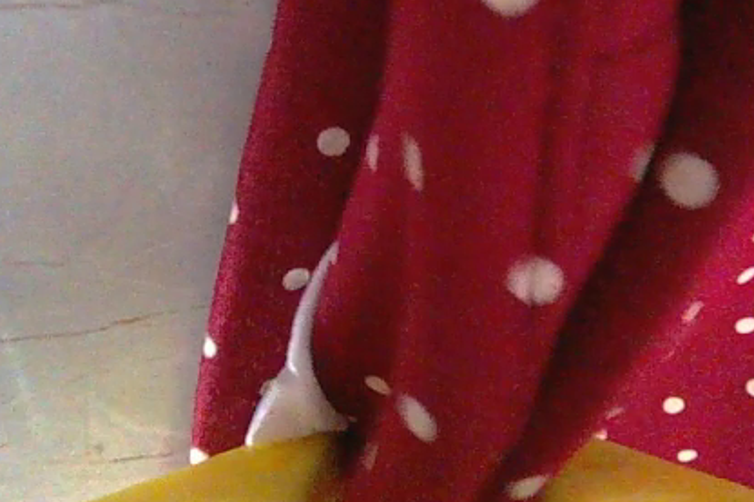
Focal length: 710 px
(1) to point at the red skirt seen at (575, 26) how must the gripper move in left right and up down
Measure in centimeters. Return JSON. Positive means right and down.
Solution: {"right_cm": 1, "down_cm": -6}
